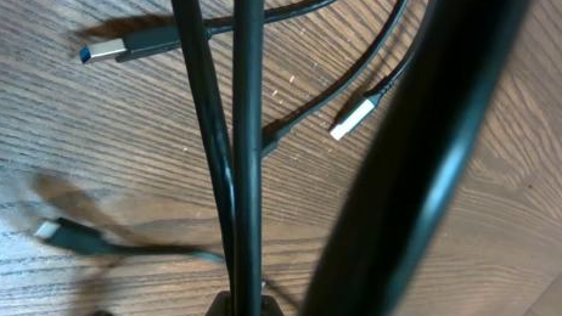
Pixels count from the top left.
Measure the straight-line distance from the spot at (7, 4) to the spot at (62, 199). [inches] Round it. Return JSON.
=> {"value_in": 3}
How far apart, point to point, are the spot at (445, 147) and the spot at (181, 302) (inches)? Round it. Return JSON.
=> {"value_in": 9}
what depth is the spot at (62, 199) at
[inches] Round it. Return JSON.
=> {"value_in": 6}
